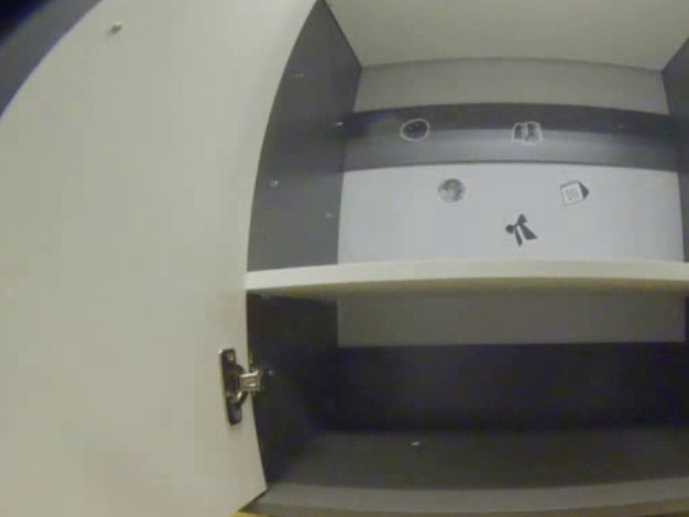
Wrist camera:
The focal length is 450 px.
Question: Range to the surface at (567, 440)?
A. 0.890 meters
B. 1.845 meters
C. 0.429 meters
D. 3.827 meters
Answer: C

Question: the depth at the surface at (556, 491)?
A. 0.300 meters
B. 0.196 meters
Answer: A

Question: The surface at (321, 190) — depth?
A. 0.620 meters
B. 1.366 meters
C. 0.418 meters
D. 0.921 meters
Answer: A

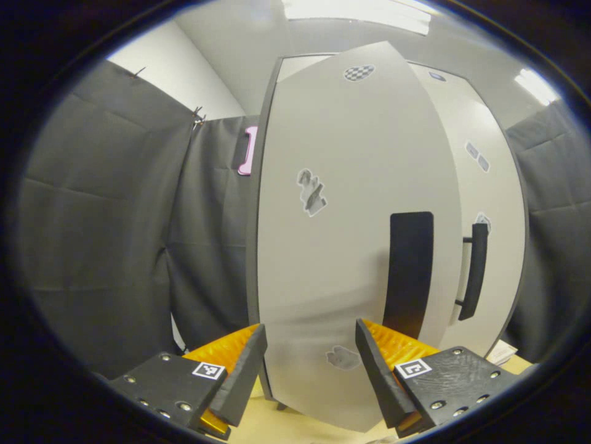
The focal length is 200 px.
Question: Range to the surface at (202, 276)?
A. 0.793 meters
B. 1.734 meters
Answer: A

Question: the depth at the surface at (188, 339)?
A. 1.214 meters
B. 0.749 meters
Answer: B

Question: The surface at (229, 309) — depth?
A. 1.576 meters
B. 0.382 meters
C. 0.776 meters
D. 0.188 meters
Answer: C

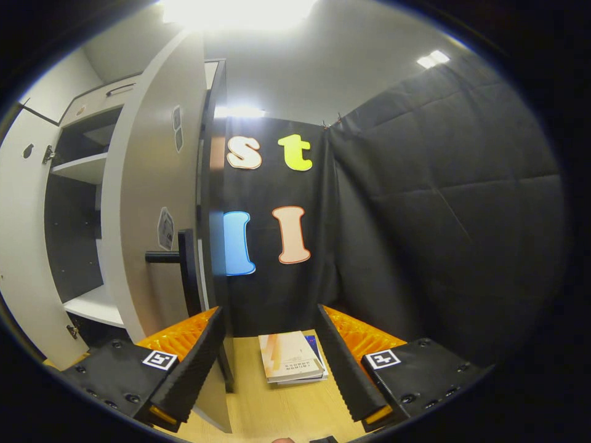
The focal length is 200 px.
Question: Range to the surface at (184, 130)?
A. 0.207 meters
B. 0.122 meters
Answer: A

Question: the depth at the surface at (144, 235)?
A. 0.111 meters
B. 0.021 meters
C. 0.064 meters
D. 0.037 meters
Answer: A

Question: The surface at (332, 173) — depth?
A. 2.514 meters
B. 1.146 meters
Answer: B

